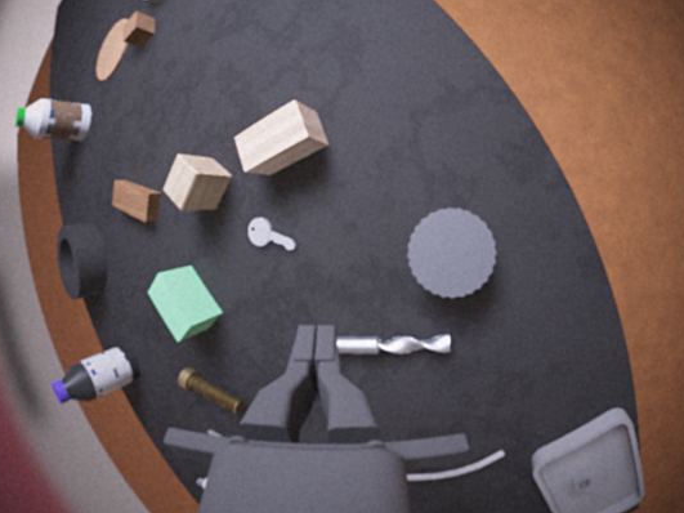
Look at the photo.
[INFO] distance from camera to the cap at column 451, row 253: 166 mm
[INFO] nearest pick (the block at column 281, row 139, the key at column 267, row 233): The block
[INFO] depth order the bolt at column 218, row 396 vs the spot at column 340, row 61 - farther: The bolt at column 218, row 396
[INFO] farther target (the tray at column 600, row 464, the spot at column 586, row 115): The spot at column 586, row 115
[INFO] depth reading for the spot at column 160, row 319: 316 mm
[INFO] viewer distance to the spot at column 430, row 108: 181 mm
[INFO] distance from camera to the spot at column 390, row 299: 211 mm
